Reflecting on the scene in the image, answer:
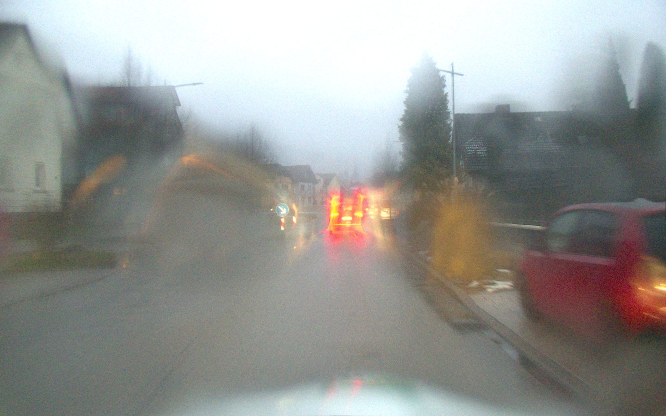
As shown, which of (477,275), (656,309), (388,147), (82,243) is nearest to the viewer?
(656,309)

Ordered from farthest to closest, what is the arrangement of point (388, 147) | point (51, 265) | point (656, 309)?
point (388, 147) → point (51, 265) → point (656, 309)

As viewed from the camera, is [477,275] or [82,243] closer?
[477,275]

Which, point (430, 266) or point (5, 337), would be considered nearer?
point (5, 337)

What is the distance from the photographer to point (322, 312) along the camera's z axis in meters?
8.19

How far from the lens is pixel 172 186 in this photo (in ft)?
85.1

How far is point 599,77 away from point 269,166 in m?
35.3

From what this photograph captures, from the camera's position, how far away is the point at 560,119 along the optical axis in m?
42.5

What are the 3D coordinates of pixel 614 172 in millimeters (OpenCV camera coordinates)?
(6425, -723, 13052)

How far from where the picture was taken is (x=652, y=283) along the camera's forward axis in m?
4.58

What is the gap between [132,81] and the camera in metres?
25.9

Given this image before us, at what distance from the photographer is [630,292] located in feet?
15.3

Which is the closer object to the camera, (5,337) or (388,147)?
(5,337)

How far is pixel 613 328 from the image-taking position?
5.15 m

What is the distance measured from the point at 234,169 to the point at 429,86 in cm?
1888

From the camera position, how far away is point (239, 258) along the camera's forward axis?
662 inches

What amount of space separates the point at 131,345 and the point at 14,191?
24.5 m

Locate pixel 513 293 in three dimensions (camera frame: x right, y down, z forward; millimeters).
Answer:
(2815, 1370, 9025)

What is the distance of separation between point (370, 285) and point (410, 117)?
2864 cm

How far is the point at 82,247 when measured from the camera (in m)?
18.3

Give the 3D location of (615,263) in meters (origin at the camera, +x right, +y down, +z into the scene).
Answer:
(2.50, 0.51, 5.05)

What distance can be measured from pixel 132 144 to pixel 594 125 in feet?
106

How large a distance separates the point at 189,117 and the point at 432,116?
16967mm
